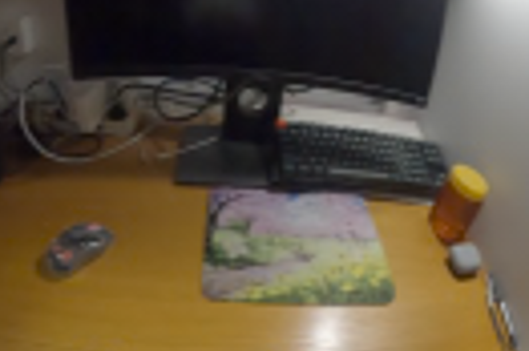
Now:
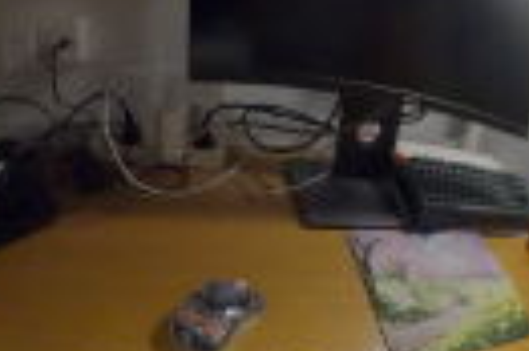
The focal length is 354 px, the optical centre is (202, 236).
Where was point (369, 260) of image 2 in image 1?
[219, 213]
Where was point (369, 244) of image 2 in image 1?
[227, 200]
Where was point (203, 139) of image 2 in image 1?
[113, 112]
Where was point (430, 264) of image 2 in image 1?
[283, 221]
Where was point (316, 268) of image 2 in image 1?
[170, 218]
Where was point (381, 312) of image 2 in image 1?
[208, 257]
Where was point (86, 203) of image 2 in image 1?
[23, 168]
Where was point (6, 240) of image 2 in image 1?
out of view
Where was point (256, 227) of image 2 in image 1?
[136, 185]
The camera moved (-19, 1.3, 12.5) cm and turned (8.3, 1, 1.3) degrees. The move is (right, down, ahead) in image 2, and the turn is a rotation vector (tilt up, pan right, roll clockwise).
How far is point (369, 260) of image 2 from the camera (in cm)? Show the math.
Same point in image 1: (219, 213)
Lens distortion: too large to triangulate
Depth by eye ≈ 40.7 cm
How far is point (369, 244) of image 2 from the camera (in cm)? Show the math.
Same point in image 1: (227, 200)
Lens distortion: too large to triangulate
Depth by eye ≈ 42.9 cm
